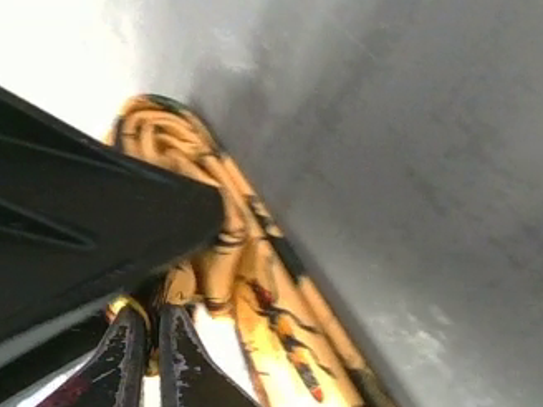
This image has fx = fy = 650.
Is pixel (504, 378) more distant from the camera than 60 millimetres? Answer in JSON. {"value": true}
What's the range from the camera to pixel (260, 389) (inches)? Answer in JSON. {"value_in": 6.2}
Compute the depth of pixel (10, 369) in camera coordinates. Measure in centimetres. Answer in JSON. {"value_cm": 13.6}
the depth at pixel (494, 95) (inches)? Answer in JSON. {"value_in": 3.5}
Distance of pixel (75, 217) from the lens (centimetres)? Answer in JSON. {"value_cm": 12.5}
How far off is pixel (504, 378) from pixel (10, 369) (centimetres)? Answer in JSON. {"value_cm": 9.8}
